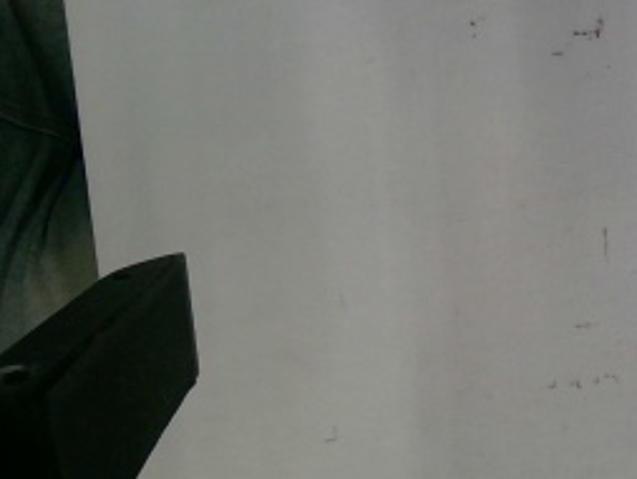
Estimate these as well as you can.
What's the depth of the bare sheet seen at (429,255) in this frame? Round it.
about 25 centimetres
What is the range offset of the surface at (313,248) behind the surface at (99,371)? Round it.
about 18 centimetres
How far does the camera sit from the surface at (356,354)? Round it.
about 25 centimetres
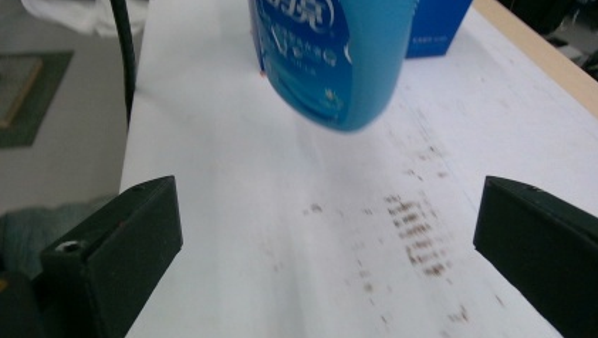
What's the depth of the blue bottle seen at (333,63) in this frame? Round it.
about 13 centimetres
What is the range offset of the surface at (526,131) behind the surface at (164,306)? Round it.
about 12 centimetres
How far does the camera sit from the surface at (249,81)? Round it.
about 36 centimetres
